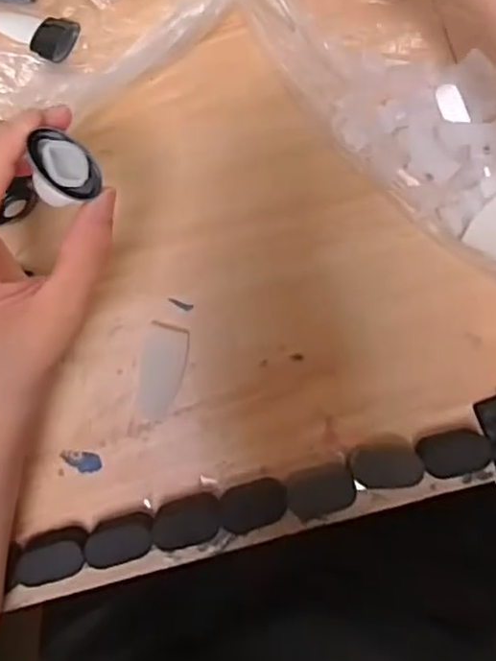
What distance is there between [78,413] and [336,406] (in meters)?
0.149

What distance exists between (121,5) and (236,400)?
25.6 cm

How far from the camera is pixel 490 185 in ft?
1.152

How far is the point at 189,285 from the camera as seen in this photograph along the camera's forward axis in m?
0.367

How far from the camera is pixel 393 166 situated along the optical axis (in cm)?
35.4

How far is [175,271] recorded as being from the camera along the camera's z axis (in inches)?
14.40

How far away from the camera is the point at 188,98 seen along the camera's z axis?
0.359 meters

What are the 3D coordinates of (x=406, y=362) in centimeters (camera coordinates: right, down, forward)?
(8.9, 1.3, 37.1)

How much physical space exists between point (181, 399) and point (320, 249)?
0.391 ft

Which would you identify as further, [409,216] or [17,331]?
[409,216]

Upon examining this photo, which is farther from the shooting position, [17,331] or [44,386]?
[44,386]

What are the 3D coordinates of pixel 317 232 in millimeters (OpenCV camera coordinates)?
(40, -60, 361)

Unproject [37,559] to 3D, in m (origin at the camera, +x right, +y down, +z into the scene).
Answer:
(-0.114, 0.116, 0.357)

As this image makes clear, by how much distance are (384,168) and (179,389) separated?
177mm

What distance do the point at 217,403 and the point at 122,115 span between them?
182 millimetres

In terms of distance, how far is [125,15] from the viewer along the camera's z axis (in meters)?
0.350

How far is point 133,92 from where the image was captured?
35.5cm

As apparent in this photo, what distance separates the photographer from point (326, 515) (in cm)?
37.4

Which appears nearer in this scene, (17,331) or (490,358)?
(17,331)

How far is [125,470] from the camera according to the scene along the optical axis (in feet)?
1.227

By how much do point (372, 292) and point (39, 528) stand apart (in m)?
0.233
